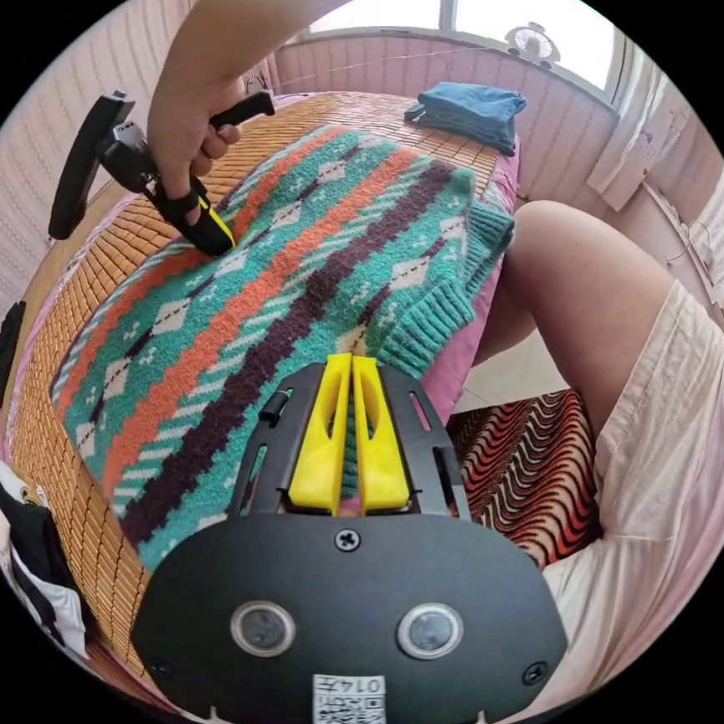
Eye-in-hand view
Where along the depth axis is pixel (x=296, y=297), counting from the camera (millimeters)? Reply in plain English. In camera coordinates, pixel (x=296, y=297) has a depth of 171 mm.
Am I right that pixel (x=485, y=197) is closer to the camera than pixel (x=221, y=363), or not? Return a boolean. False
What depth does the camera see pixel (x=492, y=200) at (millimeters)? Reply in plain English. Pixel (x=492, y=200) has a depth from the camera of 269 mm.
I need the actual distance from pixel (x=269, y=387) to pixel (x=492, y=200), not the on-screen one. Answer in millimeters. Reply in plain English. The distance separating pixel (x=269, y=387) and pixel (x=492, y=200) is roughly 381 mm.
distance from camera to pixel (x=323, y=563) (millimeters)? Reply in plain English. The range from the camera to pixel (x=323, y=563) is 41 mm.
